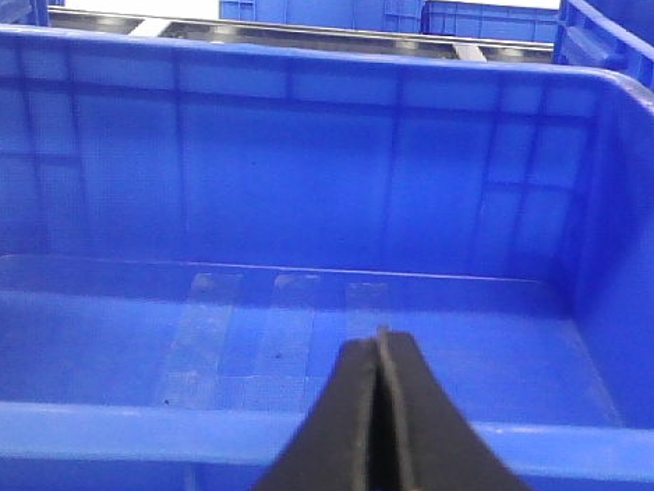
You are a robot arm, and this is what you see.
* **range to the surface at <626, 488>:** 17 centimeters
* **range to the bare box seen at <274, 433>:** 16 centimeters
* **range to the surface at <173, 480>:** 16 centimeters
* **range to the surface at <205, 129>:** 44 centimeters
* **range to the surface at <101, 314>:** 45 centimeters
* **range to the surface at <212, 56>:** 42 centimeters
